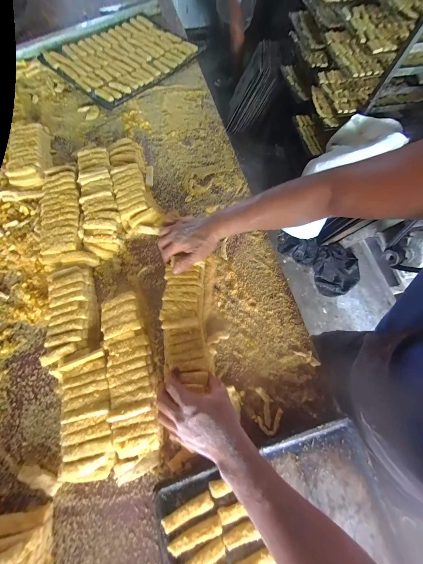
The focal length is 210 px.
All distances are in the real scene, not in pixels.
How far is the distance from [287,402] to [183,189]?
21.13 inches

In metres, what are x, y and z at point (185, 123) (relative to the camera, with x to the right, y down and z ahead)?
(-0.078, -0.479, 0.635)

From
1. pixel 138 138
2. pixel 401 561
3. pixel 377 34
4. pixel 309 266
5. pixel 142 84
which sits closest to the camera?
pixel 401 561

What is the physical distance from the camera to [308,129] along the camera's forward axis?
3.966 feet

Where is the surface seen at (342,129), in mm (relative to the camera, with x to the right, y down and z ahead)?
(632, -738, 1016)

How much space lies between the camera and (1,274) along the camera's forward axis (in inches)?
17.90

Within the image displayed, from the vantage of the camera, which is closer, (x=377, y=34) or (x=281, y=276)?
(x=281, y=276)

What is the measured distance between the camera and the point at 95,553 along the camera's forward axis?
0.316 m

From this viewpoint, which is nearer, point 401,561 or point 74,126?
point 401,561

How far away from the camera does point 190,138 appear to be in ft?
2.014

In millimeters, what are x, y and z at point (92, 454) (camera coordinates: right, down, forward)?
(-183, 266, 323)

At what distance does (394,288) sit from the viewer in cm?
112.0

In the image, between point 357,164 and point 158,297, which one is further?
point 158,297

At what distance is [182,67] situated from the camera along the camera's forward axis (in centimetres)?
71.2

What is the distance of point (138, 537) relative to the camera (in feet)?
1.059

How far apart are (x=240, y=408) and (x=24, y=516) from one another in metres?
0.360

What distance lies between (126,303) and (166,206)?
0.269 metres

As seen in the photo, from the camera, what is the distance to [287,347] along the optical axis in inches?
16.77

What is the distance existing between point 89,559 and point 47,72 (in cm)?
119.2

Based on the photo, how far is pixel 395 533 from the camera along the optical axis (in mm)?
313

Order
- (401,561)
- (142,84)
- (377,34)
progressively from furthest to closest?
(377,34) > (142,84) > (401,561)

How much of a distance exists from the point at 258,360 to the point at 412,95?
1.378 metres

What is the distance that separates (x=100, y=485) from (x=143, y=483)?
69 mm
